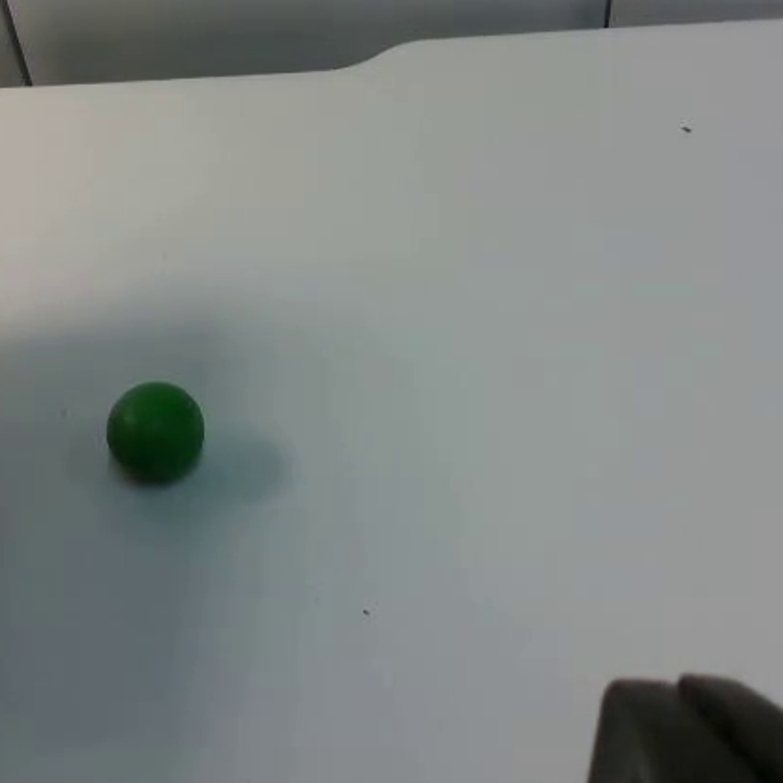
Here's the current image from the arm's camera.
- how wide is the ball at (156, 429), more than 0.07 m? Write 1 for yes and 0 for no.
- 0
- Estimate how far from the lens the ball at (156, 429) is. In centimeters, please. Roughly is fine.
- around 50 cm
